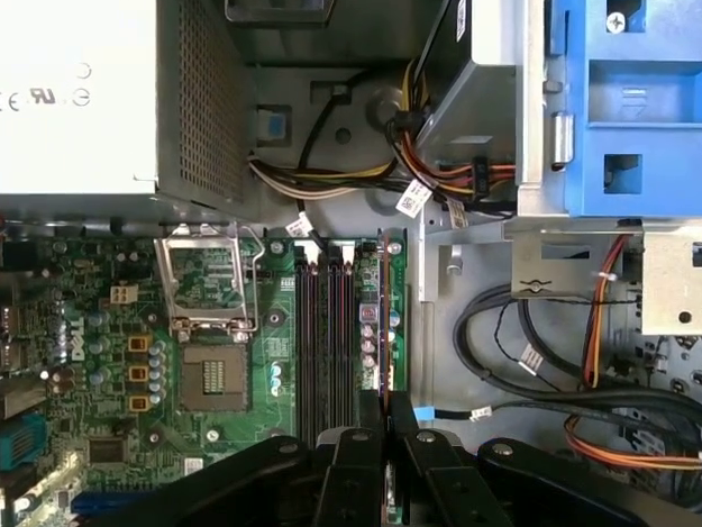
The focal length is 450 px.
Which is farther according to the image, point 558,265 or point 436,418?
point 436,418

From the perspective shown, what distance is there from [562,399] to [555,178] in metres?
0.182

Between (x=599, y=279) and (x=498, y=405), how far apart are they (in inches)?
4.24

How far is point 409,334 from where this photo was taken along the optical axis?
0.286 metres

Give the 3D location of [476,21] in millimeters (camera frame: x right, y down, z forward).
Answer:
(37, -70, 128)

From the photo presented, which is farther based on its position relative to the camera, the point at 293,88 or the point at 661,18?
the point at 293,88

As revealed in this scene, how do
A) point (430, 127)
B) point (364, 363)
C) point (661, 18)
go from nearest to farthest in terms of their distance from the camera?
1. point (661, 18)
2. point (430, 127)
3. point (364, 363)

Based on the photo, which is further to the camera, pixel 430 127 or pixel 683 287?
pixel 430 127

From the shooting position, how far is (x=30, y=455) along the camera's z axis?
266 millimetres

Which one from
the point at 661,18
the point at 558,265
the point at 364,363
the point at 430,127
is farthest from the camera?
the point at 364,363

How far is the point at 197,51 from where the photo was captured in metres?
0.162

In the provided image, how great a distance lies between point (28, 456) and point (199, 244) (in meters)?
0.167

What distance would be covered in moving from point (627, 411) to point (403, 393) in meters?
0.197

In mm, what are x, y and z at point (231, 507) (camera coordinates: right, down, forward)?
(-24, 50, 89)

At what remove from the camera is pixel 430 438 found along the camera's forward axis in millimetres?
115

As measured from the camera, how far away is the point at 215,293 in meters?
0.273

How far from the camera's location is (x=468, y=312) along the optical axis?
0.925ft

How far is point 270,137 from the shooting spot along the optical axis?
28.0 centimetres

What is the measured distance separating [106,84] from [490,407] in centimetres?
26.2

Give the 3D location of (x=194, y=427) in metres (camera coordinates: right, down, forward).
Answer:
(-0.098, 0.103, 0.276)

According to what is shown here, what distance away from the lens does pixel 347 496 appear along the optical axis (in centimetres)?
8.4

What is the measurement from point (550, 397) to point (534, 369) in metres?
0.021

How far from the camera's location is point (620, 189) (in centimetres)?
12.4
